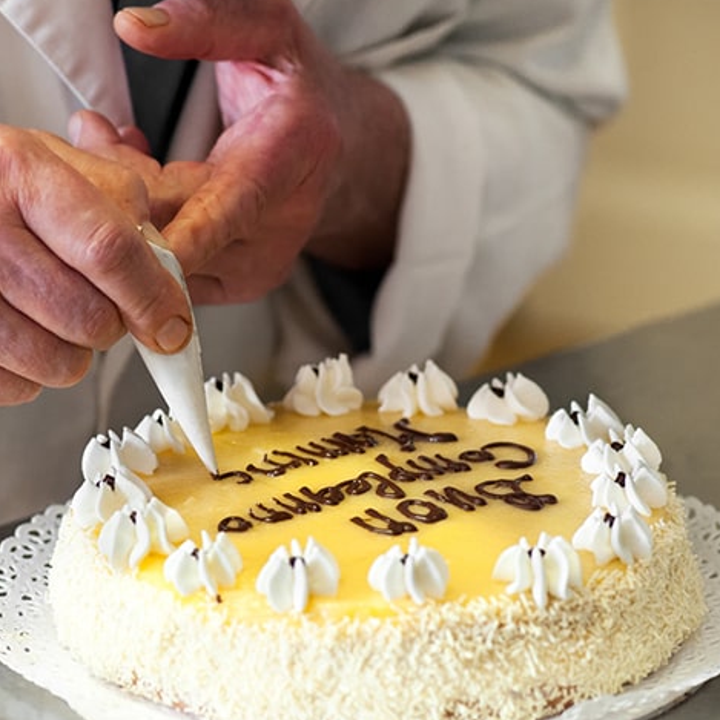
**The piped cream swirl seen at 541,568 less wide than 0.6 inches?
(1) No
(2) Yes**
1

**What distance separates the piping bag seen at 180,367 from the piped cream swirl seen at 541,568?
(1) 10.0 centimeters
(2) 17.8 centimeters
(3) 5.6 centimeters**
2

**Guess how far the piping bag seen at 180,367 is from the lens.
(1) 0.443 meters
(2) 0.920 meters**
2

